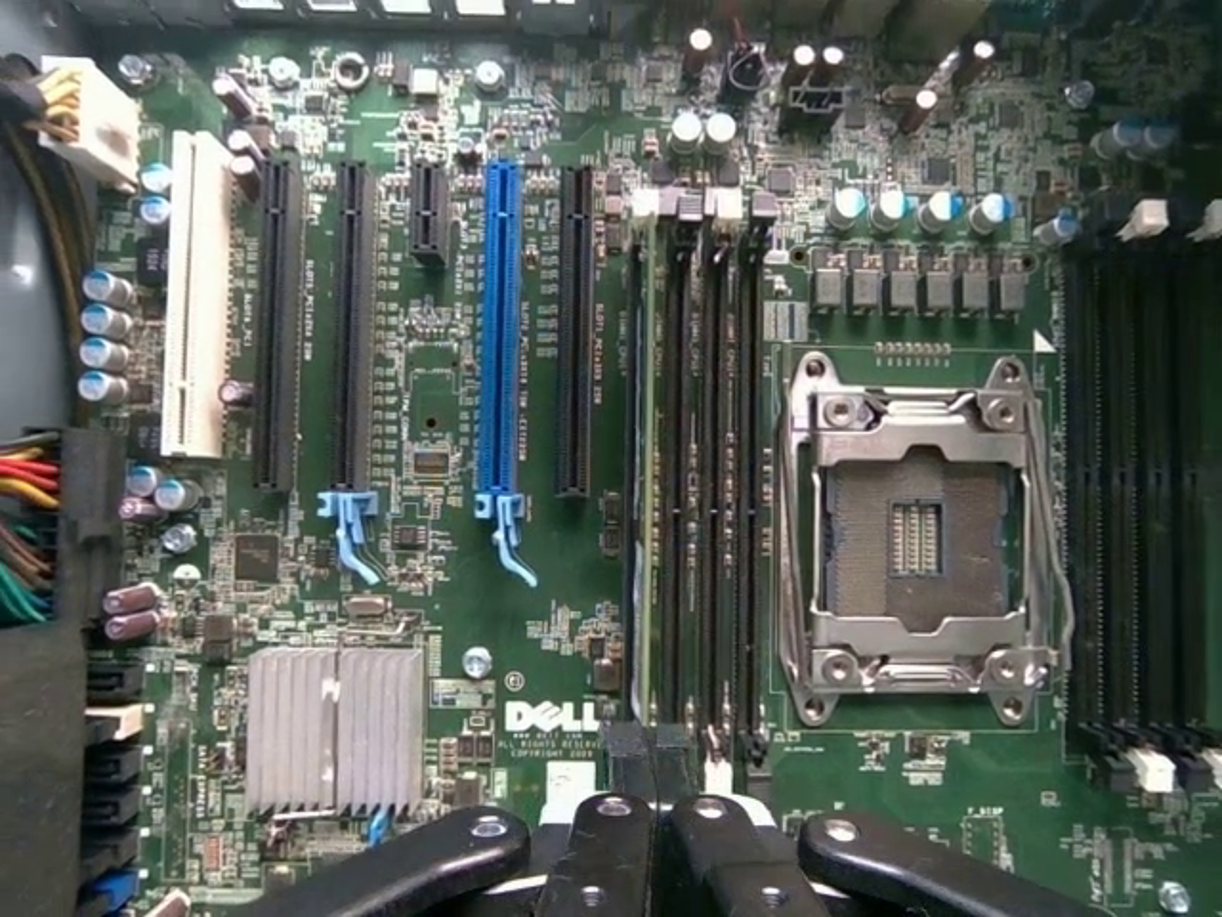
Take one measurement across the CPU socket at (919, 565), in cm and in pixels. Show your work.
Real span ≈ 8.3 cm
Opposite edges: (919, 390), (919, 692)
Span in pixels = 692 - 390 = 302 px
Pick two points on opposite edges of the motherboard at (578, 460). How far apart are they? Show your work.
Real span ≈ 26.8 cm
Opposite edges: (130, 461), (1093, 459)
Span in pixels = sqrt((1093 - 130)^2 + (461 - 459)^2) = 963 px
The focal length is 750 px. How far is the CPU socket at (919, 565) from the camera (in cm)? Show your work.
Depth = focal length * real span / span in pixels = 750 * 8.3 / 302 = 20.6 cm
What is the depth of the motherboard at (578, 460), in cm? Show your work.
Depth = focal length * real span / span in pixels = 750 * 26.8 / 963 = 20.9 cm
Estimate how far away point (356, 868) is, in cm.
8.0
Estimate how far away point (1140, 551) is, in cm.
21.2
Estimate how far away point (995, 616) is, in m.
0.209
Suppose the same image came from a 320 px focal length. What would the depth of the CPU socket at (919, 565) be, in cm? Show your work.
Depth = focal length * real span / span in pixels = 320 * 8.3 / 302 = 8.8 cm
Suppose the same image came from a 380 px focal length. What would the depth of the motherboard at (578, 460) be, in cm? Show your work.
Depth = focal length * real span / span in pixels = 380 * 26.8 / 963 = 10.6 cm
